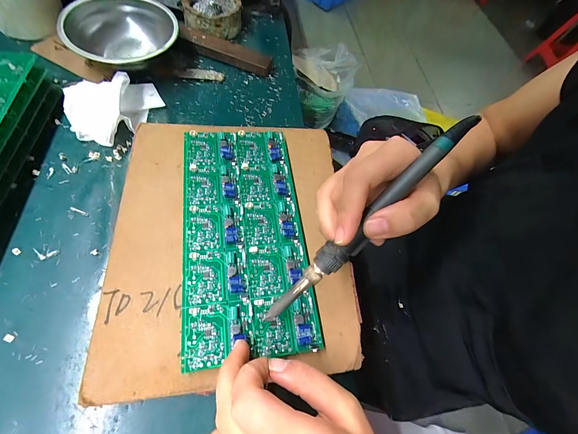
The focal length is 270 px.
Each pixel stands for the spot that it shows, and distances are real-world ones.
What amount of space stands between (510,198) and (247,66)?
0.357 metres

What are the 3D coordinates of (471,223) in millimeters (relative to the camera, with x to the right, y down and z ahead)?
(179, 6, 264)

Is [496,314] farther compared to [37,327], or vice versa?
[496,314]

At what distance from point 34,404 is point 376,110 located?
103.3cm

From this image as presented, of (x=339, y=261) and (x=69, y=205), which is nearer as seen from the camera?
(x=339, y=261)

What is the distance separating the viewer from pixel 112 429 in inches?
7.60

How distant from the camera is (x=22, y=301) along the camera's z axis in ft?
0.716

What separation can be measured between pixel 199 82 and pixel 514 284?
1.370 feet

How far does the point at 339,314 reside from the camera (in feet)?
0.775

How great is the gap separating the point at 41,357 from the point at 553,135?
41.9cm

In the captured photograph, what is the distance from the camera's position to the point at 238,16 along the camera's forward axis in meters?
0.419

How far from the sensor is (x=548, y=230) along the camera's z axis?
0.197 meters

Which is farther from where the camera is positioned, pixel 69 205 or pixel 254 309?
pixel 69 205

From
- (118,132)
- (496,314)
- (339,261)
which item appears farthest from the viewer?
(118,132)

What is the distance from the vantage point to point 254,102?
0.363 metres

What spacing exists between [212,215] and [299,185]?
98 mm

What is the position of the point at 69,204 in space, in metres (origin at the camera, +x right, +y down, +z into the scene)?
(-0.211, -0.012, 0.259)

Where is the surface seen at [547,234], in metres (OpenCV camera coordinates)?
(0.190, 0.013, 0.198)

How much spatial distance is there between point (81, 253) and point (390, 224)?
26.1 cm

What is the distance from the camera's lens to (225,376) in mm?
165

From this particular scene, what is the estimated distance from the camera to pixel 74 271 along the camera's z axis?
233 mm

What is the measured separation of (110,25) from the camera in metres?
0.351

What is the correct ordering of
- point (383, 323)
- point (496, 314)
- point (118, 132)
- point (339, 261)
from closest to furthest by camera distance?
1. point (339, 261)
2. point (496, 314)
3. point (118, 132)
4. point (383, 323)
